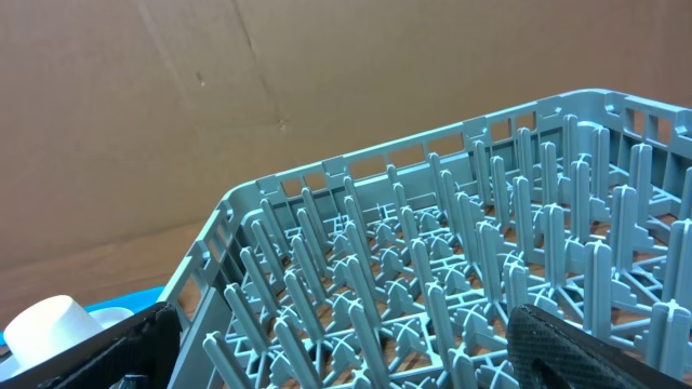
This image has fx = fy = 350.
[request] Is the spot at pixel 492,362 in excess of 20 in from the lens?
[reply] No.
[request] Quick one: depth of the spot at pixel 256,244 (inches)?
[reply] 18.7 in, roughly.
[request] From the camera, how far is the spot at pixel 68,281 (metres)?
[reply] Depth: 0.614 m.
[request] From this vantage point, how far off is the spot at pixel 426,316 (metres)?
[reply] Its depth is about 0.311 m.
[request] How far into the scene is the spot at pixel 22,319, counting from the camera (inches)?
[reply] It's about 13.6 in away.
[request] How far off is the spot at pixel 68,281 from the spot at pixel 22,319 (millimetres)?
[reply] Best guess: 318 mm.
